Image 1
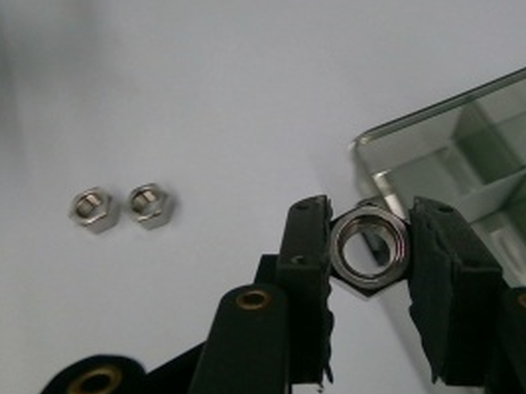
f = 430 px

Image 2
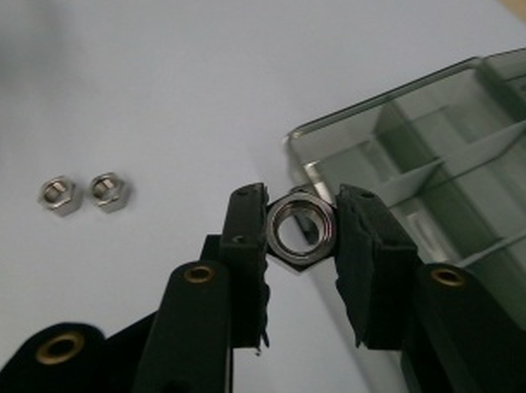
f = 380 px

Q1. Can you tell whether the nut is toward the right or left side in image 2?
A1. Left.

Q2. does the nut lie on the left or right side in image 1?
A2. Left.

